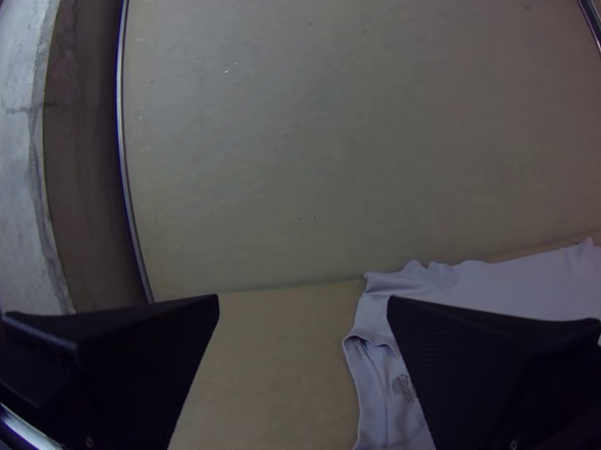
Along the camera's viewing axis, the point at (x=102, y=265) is five hundred seventeen millimetres out.
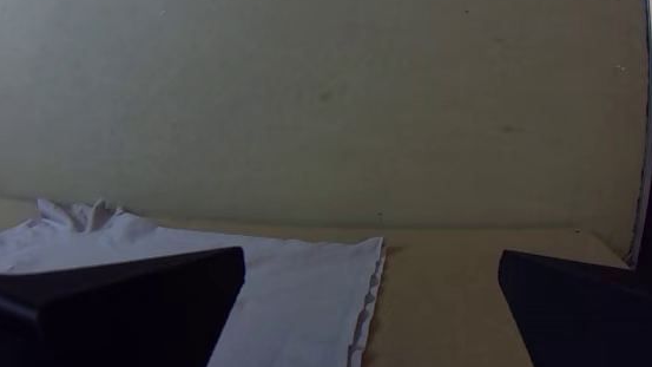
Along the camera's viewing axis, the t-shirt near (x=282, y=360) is two hundred ninety-two millimetres out.
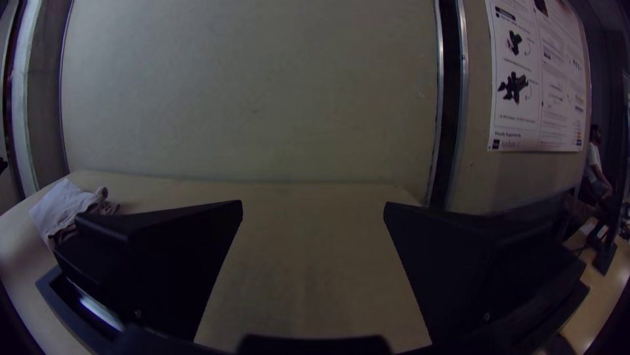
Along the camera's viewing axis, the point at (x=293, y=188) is five hundred thirty-nine millimetres out.
